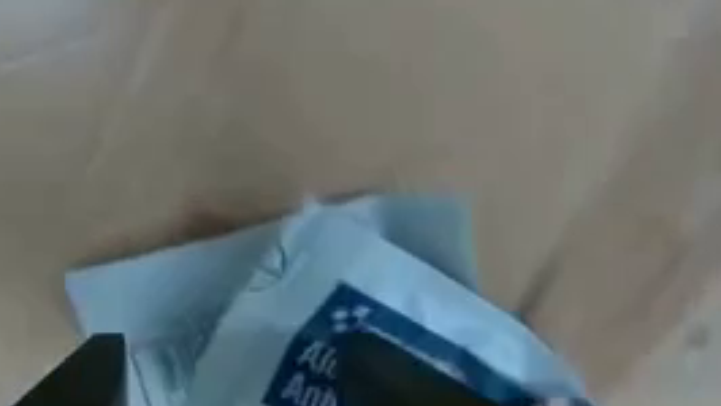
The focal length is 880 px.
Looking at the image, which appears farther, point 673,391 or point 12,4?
point 673,391

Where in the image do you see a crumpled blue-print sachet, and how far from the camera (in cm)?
[261, 361], 10.8 cm

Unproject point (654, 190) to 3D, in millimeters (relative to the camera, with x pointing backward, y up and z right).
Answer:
(-117, 1, 35)

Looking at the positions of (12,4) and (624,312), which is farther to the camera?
(624,312)

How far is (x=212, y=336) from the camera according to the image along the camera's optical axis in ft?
0.353

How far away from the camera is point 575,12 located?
0.108m

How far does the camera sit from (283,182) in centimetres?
10.7

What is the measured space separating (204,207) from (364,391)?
29 mm

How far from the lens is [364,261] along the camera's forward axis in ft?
0.357

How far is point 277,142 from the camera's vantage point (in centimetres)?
10.5

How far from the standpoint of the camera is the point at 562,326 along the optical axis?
120 millimetres

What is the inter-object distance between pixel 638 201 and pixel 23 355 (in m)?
0.079

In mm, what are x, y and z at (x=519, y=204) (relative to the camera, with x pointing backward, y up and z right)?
(-114, 0, 19)

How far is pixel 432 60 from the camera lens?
0.106 metres

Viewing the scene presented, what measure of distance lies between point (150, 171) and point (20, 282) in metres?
0.022

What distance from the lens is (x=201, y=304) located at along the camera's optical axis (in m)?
0.107

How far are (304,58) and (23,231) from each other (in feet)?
0.131
